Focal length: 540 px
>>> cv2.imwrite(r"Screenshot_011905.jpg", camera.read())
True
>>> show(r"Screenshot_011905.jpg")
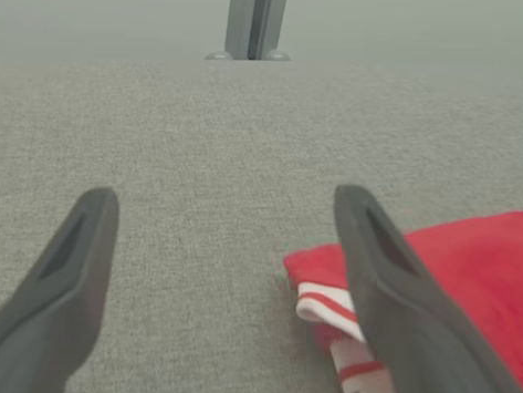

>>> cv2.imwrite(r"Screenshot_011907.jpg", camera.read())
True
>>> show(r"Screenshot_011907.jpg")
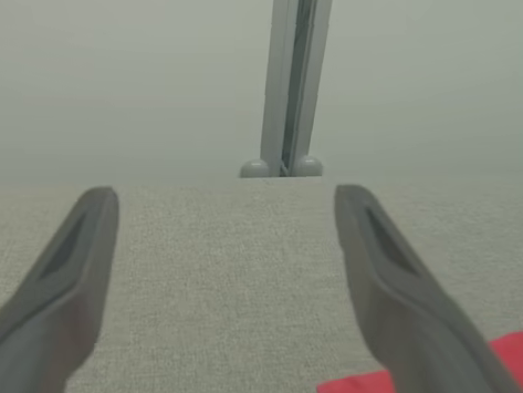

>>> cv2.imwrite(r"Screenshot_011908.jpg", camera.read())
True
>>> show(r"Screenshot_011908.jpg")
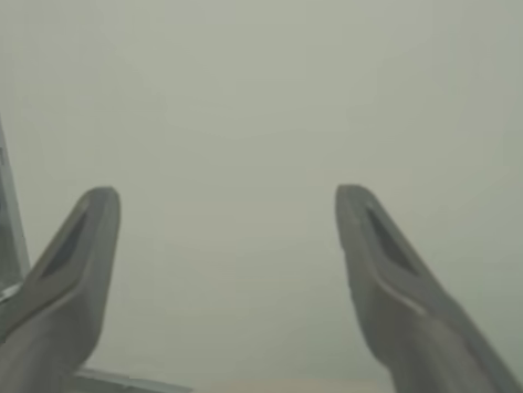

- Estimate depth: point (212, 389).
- 54.5 cm
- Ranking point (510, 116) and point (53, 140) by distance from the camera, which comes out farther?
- point (53, 140)
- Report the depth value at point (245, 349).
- 84.9 cm
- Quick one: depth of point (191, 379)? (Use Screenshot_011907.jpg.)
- 25.3 cm
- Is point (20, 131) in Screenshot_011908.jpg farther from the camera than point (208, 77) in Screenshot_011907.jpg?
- yes
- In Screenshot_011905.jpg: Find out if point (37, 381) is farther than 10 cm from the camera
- no
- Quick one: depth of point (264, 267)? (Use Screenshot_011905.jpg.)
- 21.6 cm
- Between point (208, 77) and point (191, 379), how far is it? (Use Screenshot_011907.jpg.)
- 47.6 cm
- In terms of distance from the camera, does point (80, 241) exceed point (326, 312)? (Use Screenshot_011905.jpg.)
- no
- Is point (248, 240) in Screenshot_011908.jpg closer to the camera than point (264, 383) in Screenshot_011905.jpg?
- no
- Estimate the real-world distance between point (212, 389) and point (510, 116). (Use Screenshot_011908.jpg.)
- 45.1 cm
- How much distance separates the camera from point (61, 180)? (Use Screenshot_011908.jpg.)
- 83.1 cm
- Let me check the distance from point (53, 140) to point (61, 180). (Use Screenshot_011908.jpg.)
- 6.4 cm
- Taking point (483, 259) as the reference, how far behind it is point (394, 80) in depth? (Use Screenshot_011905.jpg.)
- 19.1 cm
